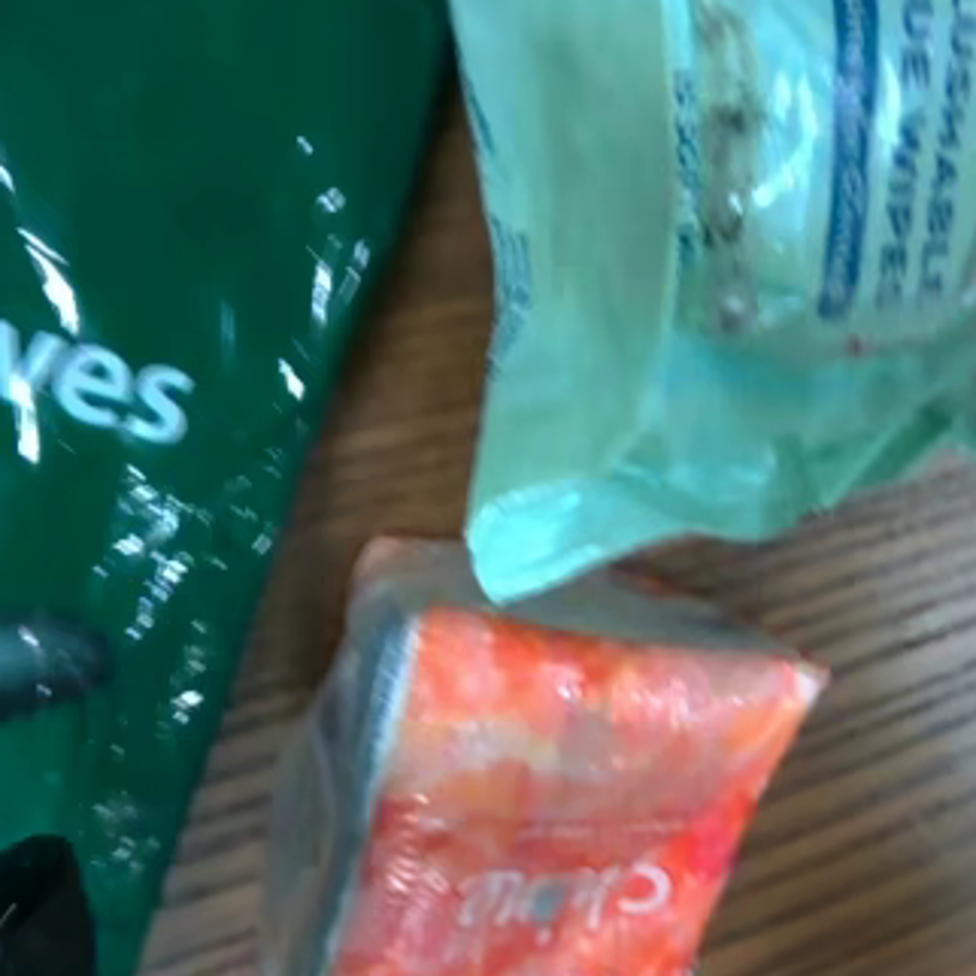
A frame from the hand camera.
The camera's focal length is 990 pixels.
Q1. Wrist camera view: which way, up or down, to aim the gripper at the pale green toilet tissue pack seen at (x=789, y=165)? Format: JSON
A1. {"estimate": "up"}

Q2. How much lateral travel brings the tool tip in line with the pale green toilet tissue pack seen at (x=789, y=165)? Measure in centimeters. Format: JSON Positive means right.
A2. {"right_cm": 2.1}

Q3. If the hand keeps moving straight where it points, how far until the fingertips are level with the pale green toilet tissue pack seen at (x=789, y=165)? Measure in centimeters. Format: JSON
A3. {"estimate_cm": 2.2}

